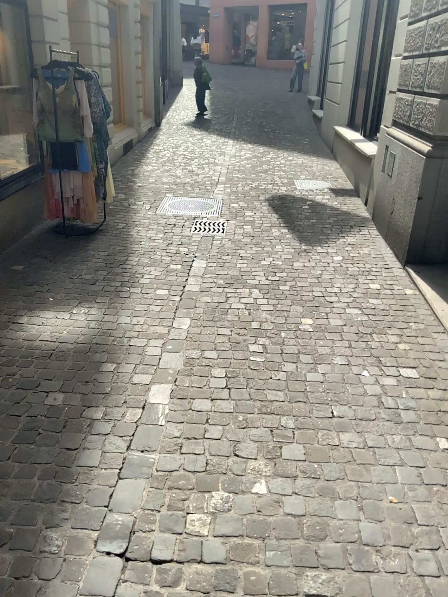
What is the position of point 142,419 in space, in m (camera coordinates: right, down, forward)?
(-0.39, 0.62, 2.40)

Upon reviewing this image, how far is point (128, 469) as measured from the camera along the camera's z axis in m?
2.09

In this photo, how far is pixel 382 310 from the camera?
3645mm

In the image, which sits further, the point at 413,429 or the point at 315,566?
the point at 413,429

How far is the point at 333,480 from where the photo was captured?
204 cm

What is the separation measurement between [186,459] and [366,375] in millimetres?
1214

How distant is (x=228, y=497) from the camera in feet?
6.40

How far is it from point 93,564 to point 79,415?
0.85 metres

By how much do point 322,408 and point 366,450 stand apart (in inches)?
13.7

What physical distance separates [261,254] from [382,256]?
117 centimetres

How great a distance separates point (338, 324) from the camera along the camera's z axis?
3412 millimetres

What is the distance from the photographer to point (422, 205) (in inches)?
165

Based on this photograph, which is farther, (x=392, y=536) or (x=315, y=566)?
(x=392, y=536)

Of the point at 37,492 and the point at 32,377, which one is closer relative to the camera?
the point at 37,492

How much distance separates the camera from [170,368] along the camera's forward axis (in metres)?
2.84

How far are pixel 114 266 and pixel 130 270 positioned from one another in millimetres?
182

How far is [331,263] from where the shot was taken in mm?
4543

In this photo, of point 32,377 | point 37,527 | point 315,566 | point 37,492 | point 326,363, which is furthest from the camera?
point 326,363

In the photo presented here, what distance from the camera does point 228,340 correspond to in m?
3.16

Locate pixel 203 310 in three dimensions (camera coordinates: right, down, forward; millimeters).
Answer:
(-144, 131, 3551)

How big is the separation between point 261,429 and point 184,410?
40 centimetres

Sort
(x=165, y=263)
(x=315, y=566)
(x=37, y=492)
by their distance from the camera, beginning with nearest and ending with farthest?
(x=315, y=566) → (x=37, y=492) → (x=165, y=263)

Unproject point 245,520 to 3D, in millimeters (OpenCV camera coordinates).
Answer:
(82, 849, 1843)
